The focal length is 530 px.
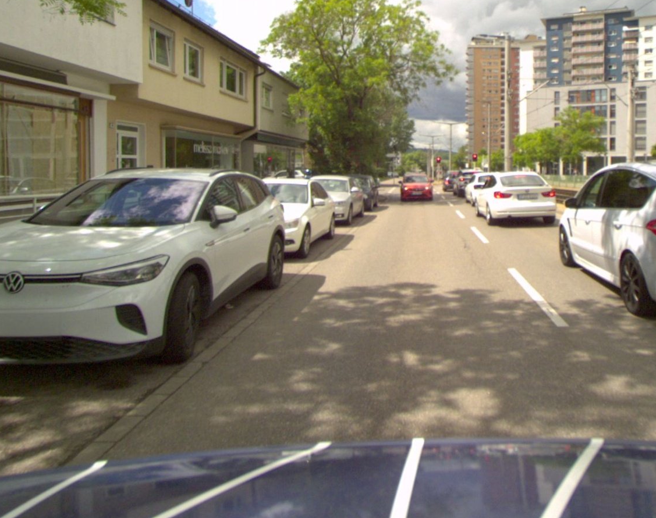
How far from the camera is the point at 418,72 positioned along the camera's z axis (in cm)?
2749

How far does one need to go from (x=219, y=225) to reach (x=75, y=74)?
9613 mm

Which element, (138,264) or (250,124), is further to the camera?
(250,124)

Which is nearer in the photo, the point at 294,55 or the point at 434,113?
the point at 434,113

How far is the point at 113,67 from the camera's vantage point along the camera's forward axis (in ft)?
44.7

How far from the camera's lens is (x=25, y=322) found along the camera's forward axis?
413cm

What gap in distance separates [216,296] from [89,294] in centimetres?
151

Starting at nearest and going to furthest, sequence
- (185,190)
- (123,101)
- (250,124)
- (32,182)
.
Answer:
(185,190) → (32,182) → (123,101) → (250,124)

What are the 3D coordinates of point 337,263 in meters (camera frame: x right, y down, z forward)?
(0.24, 0.05, 10.19)

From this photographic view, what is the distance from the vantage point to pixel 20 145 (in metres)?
11.9

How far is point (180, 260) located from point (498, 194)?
34.3 ft

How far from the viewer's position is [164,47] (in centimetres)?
1687

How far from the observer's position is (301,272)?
9.32 metres

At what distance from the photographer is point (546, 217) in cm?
1294

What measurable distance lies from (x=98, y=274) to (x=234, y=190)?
95.2 inches

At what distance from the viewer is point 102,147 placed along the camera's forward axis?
1527 centimetres

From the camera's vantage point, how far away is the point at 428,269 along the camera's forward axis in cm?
900

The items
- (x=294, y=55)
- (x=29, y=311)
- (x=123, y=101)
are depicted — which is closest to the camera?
(x=29, y=311)

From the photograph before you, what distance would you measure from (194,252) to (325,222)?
6.75m

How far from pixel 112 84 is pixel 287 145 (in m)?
19.7

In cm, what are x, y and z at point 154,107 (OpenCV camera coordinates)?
(-498, -452, 1622)

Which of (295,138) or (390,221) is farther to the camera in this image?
(295,138)

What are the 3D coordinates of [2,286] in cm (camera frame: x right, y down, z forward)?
(-221, 15, 424)
